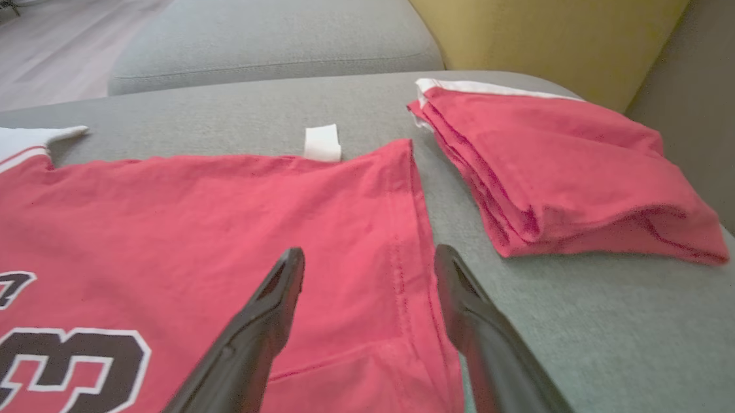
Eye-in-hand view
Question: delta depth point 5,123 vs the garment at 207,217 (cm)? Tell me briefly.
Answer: Taking the garment at 207,217 as the reference, point 5,123 is farther away by 10.4 centimetres.

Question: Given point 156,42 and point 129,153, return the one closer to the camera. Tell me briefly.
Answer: Of point 156,42 and point 129,153, nearest the camera position is point 129,153.

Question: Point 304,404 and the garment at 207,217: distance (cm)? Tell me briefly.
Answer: From point 304,404 to the garment at 207,217 it is 12.8 centimetres.

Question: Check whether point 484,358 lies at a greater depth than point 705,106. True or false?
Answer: False

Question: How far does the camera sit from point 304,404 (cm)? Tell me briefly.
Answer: Point 304,404 sits 12.2 centimetres from the camera.

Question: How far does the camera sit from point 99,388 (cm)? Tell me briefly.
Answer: From the viewpoint of this photo, point 99,388 is 13.1 centimetres away.

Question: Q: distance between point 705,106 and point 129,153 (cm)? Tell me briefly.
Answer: Measured in 3D, the distance from point 705,106 to point 129,153 is 70.5 centimetres.

